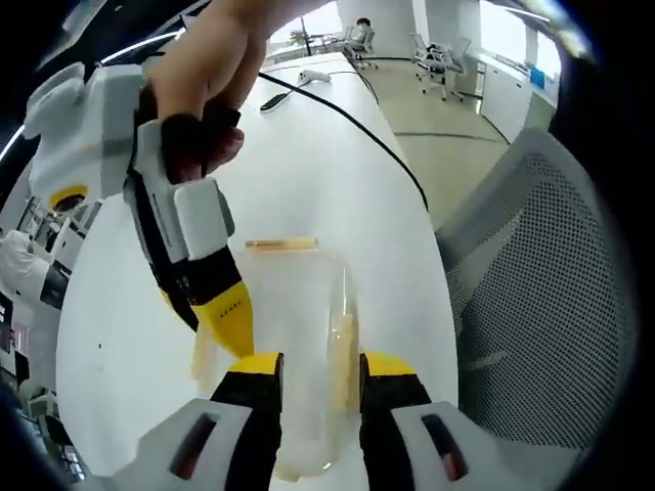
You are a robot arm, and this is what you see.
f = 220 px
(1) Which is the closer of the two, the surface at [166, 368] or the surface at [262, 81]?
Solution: surface at [166, 368]
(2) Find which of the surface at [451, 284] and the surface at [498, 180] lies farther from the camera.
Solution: surface at [451, 284]
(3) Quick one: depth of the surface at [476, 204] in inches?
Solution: 6.8
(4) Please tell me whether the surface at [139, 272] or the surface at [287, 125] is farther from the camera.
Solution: surface at [287, 125]
